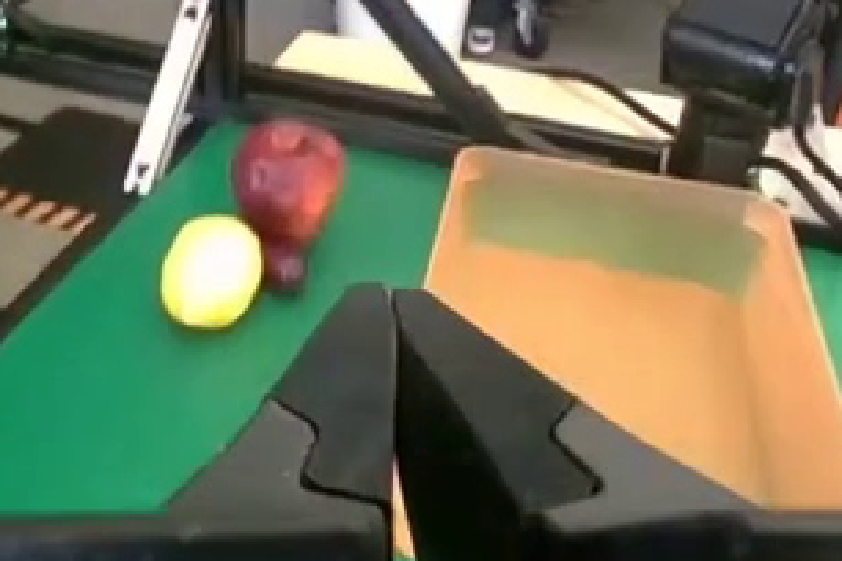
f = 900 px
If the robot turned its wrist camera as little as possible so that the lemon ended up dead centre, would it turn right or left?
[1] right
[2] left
[2]
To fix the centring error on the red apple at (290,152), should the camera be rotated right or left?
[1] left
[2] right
[1]
